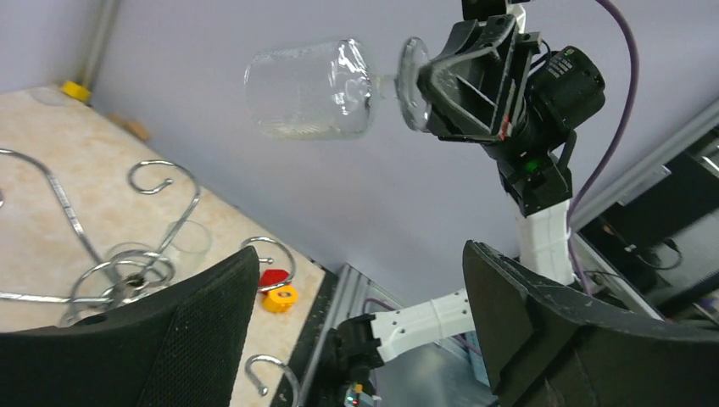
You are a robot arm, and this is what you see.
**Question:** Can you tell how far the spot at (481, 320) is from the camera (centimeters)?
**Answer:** 12.7cm, roughly.

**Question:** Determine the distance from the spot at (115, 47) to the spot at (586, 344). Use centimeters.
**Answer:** Close to 98.6cm.

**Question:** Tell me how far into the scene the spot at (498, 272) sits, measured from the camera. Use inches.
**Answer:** About 4.4in from the camera.

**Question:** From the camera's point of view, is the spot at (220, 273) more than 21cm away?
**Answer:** No.

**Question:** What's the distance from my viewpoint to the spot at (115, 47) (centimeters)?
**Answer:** It's roughly 77.9cm from the lens.

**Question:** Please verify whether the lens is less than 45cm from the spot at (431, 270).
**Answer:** No.

